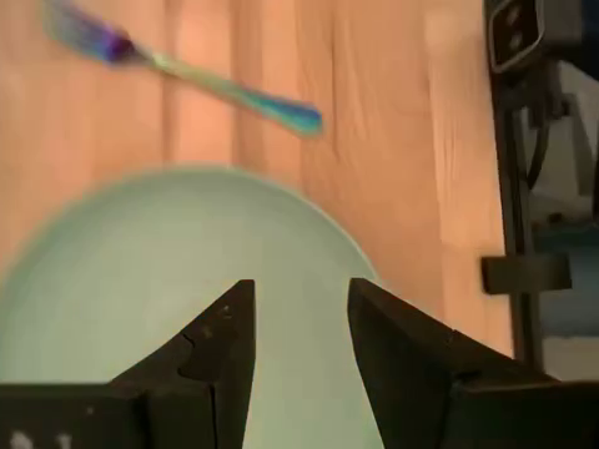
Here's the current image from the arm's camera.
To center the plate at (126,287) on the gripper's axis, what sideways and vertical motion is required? Left by 10 cm and down by 7 cm
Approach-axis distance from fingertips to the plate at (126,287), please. 14 cm
